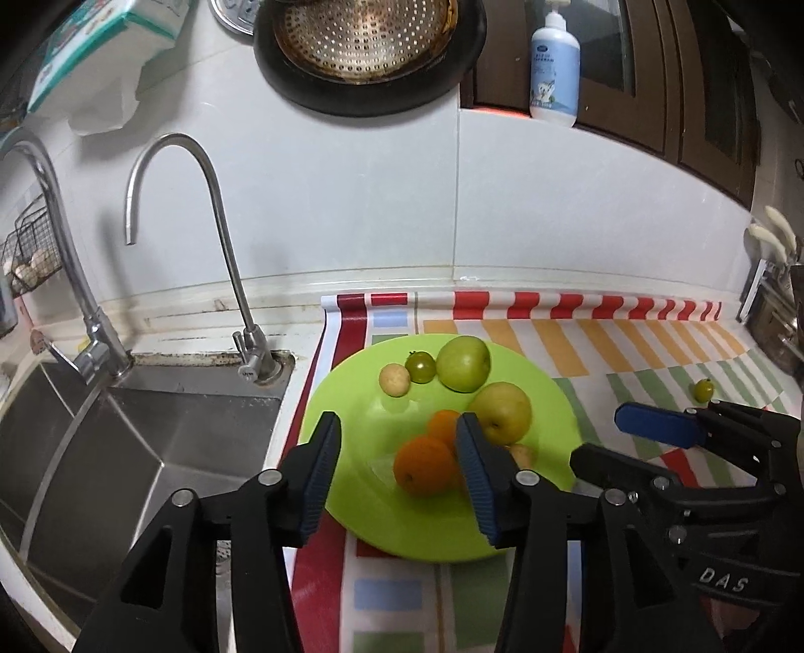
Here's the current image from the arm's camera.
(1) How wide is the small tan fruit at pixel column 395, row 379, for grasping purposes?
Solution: 2.7 centimeters.
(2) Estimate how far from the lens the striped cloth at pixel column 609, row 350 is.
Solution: 31.8 centimeters.
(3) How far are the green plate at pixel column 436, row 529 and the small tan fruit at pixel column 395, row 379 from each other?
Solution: 12.9 centimeters.
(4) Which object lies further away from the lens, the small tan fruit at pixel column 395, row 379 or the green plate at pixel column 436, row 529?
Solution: The small tan fruit.
